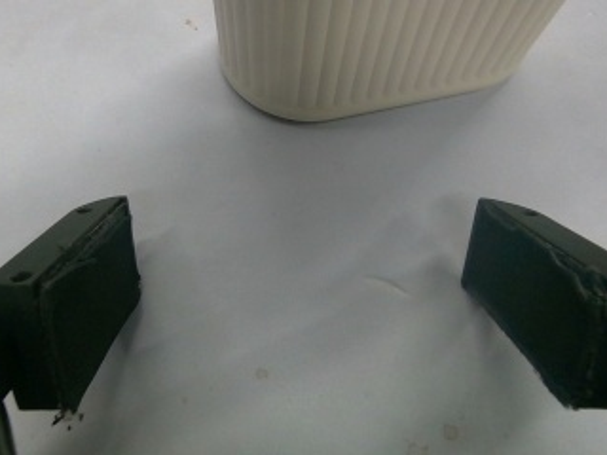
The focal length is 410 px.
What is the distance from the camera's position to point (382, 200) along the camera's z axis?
0.370 feet

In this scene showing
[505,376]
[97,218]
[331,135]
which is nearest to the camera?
[97,218]

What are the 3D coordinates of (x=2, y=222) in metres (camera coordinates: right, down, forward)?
(-0.077, -0.001, 0.099)

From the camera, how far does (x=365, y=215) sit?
110mm

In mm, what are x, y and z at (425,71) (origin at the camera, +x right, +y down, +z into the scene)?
(33, -43, 115)

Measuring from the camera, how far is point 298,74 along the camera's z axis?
0.340 ft

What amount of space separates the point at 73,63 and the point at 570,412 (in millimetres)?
162

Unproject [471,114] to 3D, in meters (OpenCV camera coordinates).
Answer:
(0.051, -0.034, 0.128)

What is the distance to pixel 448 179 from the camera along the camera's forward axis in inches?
4.62

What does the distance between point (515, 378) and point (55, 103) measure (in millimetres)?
142

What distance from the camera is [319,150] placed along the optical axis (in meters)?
0.12

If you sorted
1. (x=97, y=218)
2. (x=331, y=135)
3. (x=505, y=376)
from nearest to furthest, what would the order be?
(x=97, y=218)
(x=505, y=376)
(x=331, y=135)

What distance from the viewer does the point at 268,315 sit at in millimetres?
97

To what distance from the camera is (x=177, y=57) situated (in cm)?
12.7

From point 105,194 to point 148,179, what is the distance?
12 mm

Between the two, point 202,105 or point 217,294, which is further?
point 202,105

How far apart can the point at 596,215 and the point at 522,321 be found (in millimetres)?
59

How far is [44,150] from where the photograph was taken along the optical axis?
0.356 feet

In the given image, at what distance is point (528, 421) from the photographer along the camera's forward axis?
9.3 centimetres

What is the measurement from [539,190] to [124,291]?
0.365 ft

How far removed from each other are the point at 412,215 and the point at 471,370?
4.0 centimetres

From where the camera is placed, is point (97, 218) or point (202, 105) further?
point (202, 105)

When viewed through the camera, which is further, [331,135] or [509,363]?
[331,135]
